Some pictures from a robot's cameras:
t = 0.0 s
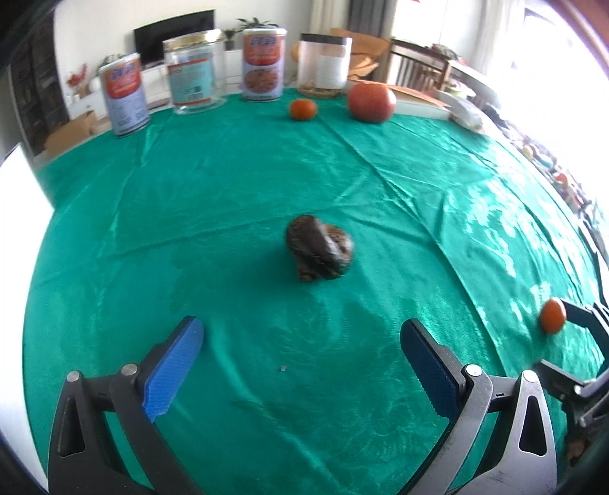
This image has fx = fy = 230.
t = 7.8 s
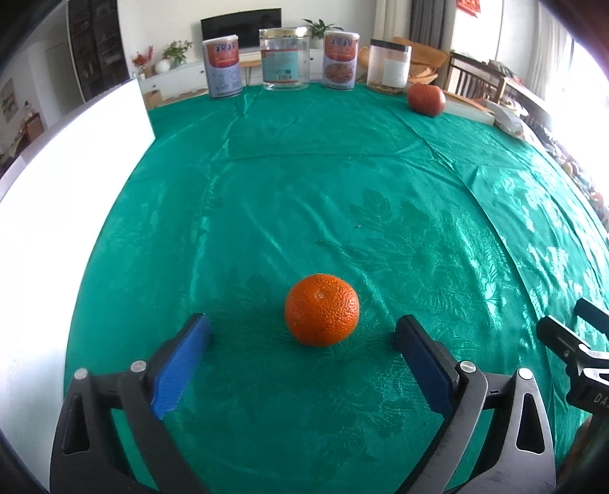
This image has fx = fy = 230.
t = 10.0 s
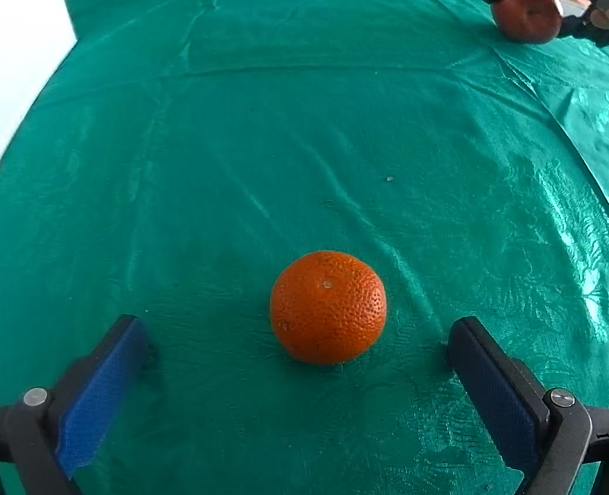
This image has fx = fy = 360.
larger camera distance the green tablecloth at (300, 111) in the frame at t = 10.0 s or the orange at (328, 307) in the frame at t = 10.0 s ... The green tablecloth.
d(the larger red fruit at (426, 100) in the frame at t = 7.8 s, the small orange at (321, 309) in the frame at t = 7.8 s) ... 37.6 cm.
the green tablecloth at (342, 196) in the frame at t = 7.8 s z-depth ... 17.1 cm.
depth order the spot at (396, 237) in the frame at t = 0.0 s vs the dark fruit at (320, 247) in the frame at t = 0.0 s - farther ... The spot at (396, 237) in the frame at t = 0.0 s.
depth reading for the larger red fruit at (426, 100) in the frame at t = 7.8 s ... 27.8 cm.
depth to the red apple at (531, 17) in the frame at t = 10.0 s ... 21.1 cm.
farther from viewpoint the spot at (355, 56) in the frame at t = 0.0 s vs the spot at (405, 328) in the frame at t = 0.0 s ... The spot at (355, 56) in the frame at t = 0.0 s.
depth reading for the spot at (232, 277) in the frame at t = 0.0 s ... 13.0 cm.
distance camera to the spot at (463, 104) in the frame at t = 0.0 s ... 35.2 cm.
